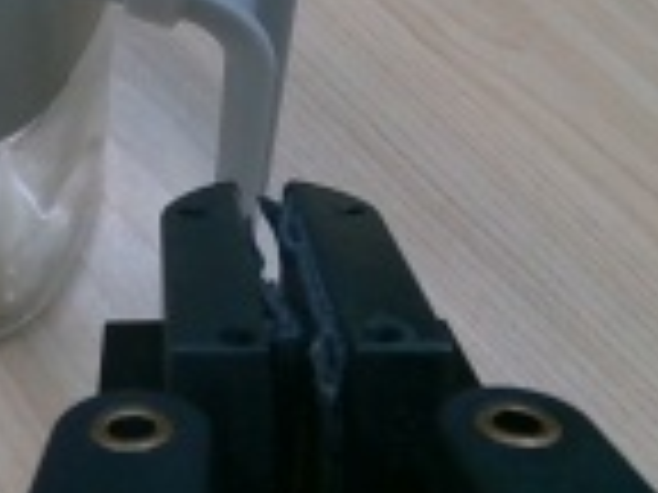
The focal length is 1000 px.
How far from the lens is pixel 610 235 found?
0.260 metres

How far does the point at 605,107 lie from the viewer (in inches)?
11.21

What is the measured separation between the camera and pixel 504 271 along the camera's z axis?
0.247 meters

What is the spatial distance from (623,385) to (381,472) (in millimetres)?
172

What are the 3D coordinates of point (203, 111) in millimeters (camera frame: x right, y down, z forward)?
(-33, -35, 253)

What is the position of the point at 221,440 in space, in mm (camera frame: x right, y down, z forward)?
(-9, 15, 78)

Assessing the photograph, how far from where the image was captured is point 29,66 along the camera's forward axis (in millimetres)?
139

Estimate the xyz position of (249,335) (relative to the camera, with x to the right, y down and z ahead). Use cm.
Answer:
(-0.7, 0.7, 8.0)

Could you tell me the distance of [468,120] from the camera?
27.1 centimetres

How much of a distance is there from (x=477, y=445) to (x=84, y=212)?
0.174 metres

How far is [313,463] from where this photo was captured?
0.263 feet

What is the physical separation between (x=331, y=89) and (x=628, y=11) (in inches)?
4.01

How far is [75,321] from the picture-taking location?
213mm

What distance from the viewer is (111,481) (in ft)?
0.206

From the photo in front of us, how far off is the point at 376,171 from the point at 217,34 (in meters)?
0.108

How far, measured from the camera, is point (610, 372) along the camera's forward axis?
0.782 feet

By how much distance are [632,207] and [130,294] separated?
13.1 cm
